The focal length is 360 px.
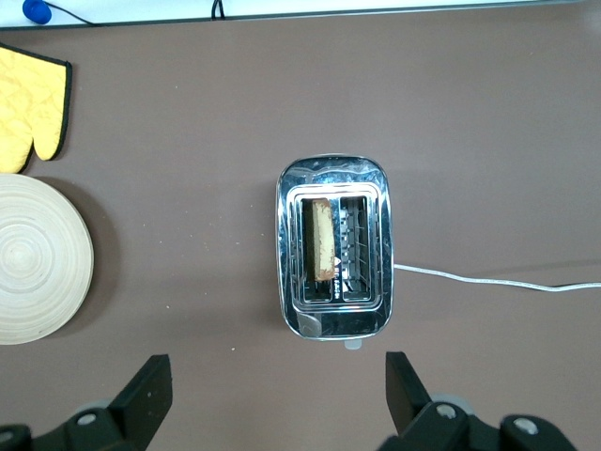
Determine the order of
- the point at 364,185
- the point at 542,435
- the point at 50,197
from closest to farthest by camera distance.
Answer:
the point at 542,435 → the point at 364,185 → the point at 50,197

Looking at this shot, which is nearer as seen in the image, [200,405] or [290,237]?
[290,237]

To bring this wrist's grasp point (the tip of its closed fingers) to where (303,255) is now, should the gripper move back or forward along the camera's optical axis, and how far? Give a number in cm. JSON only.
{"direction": "forward", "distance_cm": 33.0}

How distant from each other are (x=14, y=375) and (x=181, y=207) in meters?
0.44

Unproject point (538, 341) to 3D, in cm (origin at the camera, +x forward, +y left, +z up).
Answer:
(65.2, -42.7, -20.7)

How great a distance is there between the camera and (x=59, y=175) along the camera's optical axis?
662 millimetres

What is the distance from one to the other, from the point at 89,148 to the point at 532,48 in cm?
81.8

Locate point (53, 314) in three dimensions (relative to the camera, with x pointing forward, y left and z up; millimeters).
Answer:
(658, 455, -160)

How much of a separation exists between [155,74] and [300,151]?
0.30m

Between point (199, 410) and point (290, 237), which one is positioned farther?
point (199, 410)

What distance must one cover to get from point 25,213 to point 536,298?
0.94m

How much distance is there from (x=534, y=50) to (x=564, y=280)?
41.5 cm

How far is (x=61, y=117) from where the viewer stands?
645mm

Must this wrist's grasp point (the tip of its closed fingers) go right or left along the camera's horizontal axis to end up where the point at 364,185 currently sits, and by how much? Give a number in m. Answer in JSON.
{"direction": "right", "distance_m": 0.093}

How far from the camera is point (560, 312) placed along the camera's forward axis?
2.131ft

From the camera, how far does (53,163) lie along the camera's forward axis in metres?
0.66

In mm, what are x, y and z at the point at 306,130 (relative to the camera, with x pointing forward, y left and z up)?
(651, -7, 173)

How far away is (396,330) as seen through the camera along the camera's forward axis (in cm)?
65.5

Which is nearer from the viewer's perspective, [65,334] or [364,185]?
[364,185]

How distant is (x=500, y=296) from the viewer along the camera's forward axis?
651 millimetres

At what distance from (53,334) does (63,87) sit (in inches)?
17.67

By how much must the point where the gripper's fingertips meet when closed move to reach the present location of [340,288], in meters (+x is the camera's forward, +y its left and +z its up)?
(0.316, -0.060, -0.022)

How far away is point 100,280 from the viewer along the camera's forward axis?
66.5 cm

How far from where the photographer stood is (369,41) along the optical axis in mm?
645

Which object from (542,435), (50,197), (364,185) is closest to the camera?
(542,435)

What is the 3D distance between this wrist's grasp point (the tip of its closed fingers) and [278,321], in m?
0.51

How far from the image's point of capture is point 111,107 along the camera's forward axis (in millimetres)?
656
